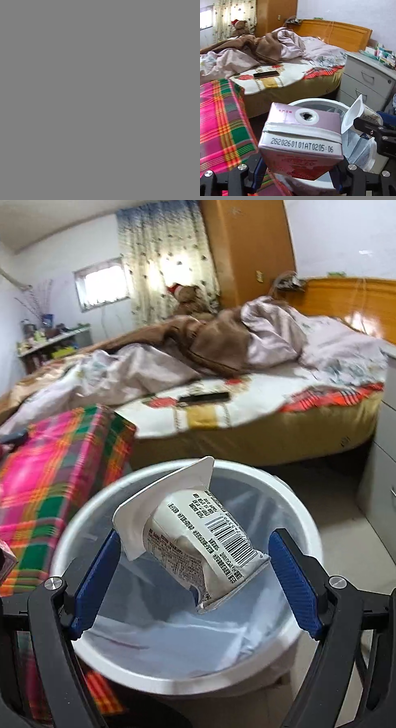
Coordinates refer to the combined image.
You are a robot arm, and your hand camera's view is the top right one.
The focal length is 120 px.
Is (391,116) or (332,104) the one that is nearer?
(391,116)

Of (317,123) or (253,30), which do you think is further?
(253,30)

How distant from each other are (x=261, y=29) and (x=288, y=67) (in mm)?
1557

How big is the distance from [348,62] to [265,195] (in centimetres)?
84.9

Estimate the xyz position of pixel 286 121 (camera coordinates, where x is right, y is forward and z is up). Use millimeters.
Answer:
(-8, 76, -15)

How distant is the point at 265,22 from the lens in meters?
1.649

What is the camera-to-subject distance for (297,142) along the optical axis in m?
0.066

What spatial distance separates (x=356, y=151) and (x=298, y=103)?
0.201m

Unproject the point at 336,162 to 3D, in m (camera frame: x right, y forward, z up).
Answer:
(0.025, 0.066, -0.040)

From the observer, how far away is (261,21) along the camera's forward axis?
181.3 centimetres

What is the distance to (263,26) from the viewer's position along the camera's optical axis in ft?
5.829

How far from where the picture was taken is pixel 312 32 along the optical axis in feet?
4.777

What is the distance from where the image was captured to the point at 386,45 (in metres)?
0.811

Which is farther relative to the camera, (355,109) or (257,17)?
(257,17)

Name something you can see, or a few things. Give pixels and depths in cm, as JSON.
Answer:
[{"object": "pink drink carton", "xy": [301, 142], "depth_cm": 6.6}, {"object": "white trash bin", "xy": [318, 185], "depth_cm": 14.3}, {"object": "pink plaid cloth", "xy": [216, 118], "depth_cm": 24.5}]

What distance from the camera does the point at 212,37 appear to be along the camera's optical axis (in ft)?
5.819

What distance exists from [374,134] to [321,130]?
9.4 centimetres

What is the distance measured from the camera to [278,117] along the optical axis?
7.9cm
